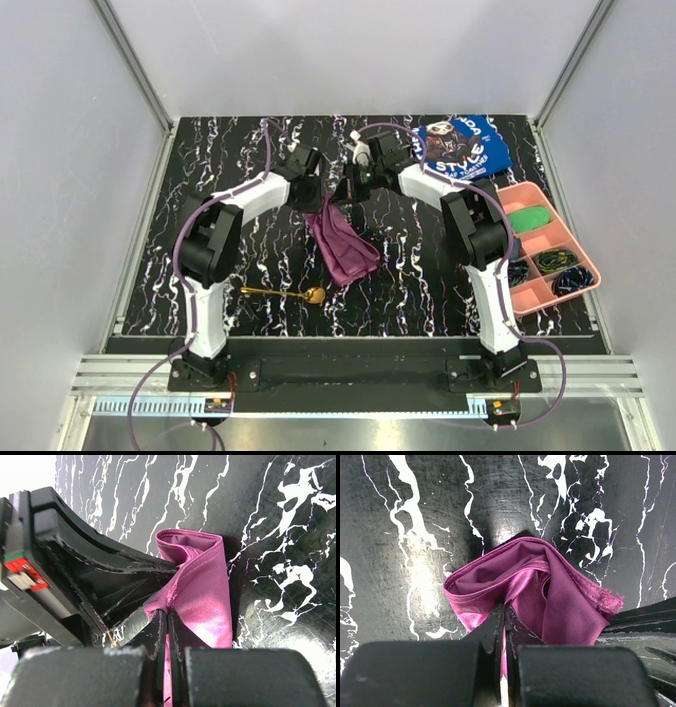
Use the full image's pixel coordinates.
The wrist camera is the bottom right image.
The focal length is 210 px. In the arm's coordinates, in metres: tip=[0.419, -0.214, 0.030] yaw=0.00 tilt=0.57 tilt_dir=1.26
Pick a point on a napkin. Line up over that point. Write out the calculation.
Napkin: pixel (550, 601)
Where the gripper would land: (502, 599)
Gap right in the image ≈ 0.023 m
Gap up in the image ≈ 0.015 m
Image right, in the arm's axes = (cos(yaw), sin(yaw)) = (cos(0.00), sin(0.00)) = (1.000, 0.000)
Image up, in the arm's axes = (-sin(yaw), cos(yaw)) = (0.000, 1.000)
Move = gap right × image right + gap up × image up = 0.023 × (1.000, 0.000) + 0.015 × (0.000, 1.000) = (0.023, 0.015) m
Target = tip + move = (0.419, -0.214) + (0.023, 0.015) = (0.442, -0.199) m
Length of the move = √(0.023² + 0.015²) = 0.027 m
Lined up to begin with (within 0.02 m)? 0.027 ≥ 0.02, so no
